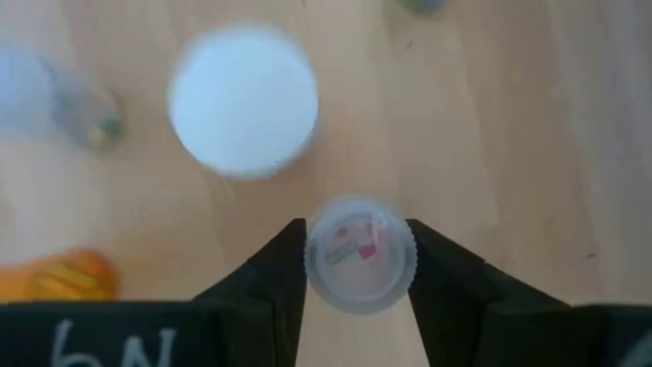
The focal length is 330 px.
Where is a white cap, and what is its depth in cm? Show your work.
Pixel: (361, 246)
Opposite edges: (305, 254), (416, 254)
Apparent size = 416 - 305 = 111 px
Real size: about 3.0 cm
Depth = focal length * real size / apparent size = 330 * 3.0 / 111 = 8.9 cm
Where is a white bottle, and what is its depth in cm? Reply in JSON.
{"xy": [53, 102], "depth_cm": 15.6}
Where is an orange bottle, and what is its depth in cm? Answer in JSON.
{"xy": [73, 275], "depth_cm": 14.4}
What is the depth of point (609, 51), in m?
0.173
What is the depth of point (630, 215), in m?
0.172
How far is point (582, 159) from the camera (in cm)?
17.1
